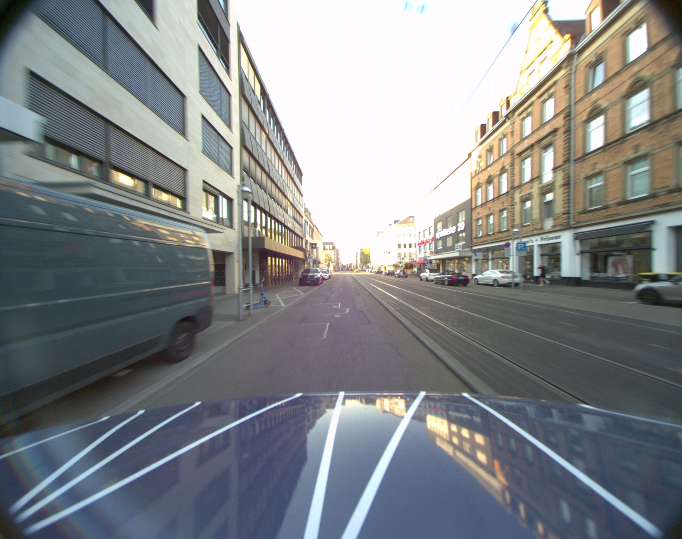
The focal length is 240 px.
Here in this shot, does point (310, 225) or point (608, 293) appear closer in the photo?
point (608, 293)

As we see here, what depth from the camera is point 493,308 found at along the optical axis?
8.95 m

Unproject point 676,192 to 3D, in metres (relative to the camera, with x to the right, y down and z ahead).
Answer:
(16.36, -3.89, 11.72)

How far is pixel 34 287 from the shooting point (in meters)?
2.17

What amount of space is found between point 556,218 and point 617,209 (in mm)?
3940

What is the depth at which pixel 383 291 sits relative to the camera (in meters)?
16.3

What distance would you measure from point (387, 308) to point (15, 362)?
337 inches

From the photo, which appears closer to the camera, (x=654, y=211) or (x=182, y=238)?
(x=182, y=238)

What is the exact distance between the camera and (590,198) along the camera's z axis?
1612cm

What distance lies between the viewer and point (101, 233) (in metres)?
2.81

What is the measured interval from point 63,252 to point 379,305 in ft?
30.4

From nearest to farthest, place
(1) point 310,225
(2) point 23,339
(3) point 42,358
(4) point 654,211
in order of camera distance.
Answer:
1. (2) point 23,339
2. (3) point 42,358
3. (4) point 654,211
4. (1) point 310,225

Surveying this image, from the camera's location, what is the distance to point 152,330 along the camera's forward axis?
3494 millimetres

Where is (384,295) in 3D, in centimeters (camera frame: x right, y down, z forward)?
(241, 134, 1366)

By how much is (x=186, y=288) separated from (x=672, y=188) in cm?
2113

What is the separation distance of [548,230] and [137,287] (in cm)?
2465

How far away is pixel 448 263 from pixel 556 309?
119 ft

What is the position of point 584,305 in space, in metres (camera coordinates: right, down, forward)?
(10.38, 1.41, 10.26)

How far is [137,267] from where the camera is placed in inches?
129

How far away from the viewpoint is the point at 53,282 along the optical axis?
2.31 m

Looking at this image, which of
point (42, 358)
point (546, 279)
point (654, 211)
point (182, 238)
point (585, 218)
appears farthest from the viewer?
point (546, 279)

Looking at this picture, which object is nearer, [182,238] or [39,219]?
[39,219]

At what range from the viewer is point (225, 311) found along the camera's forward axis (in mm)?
9856
